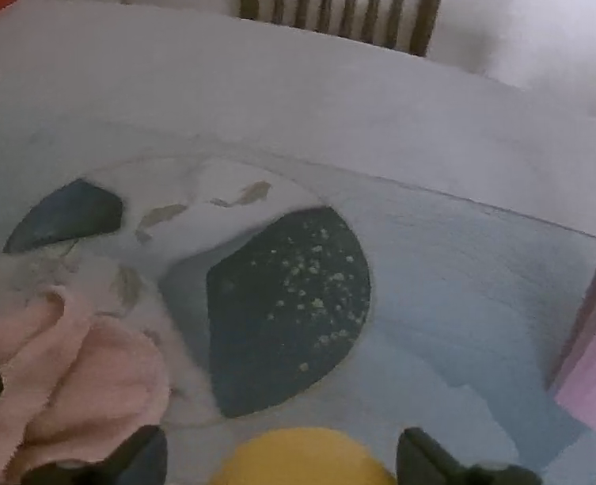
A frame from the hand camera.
Given point column 512, row 418 and point column 373, row 2, return the one farther from the camera.
Answer:
Probably point column 373, row 2.
what depth is point column 95, row 441 at
Answer:
24.6 centimetres.
Which is closer to where the photo was taken from, point column 40, row 292 or point column 564, row 47?
Answer:
Point column 40, row 292 is in front.
What's the depth to point column 255, row 288?
Answer:
Roughly 36.5 centimetres.
